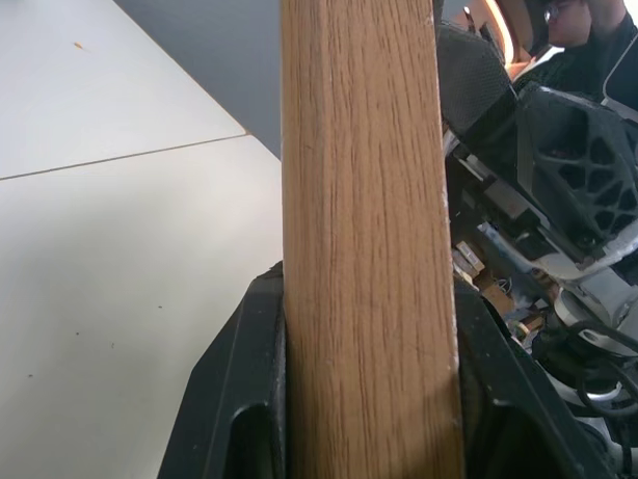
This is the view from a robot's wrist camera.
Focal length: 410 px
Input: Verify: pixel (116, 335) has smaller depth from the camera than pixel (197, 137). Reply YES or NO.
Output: YES
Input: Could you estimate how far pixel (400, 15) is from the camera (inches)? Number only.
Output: 3.1
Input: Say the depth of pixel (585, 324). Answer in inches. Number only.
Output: 10.5
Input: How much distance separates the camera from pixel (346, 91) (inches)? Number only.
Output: 3.0
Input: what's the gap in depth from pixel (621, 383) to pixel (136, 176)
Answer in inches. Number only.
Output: 2.7
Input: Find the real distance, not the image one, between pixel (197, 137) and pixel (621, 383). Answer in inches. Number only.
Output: 18.6
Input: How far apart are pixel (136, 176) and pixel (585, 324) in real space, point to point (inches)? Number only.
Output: 14.2
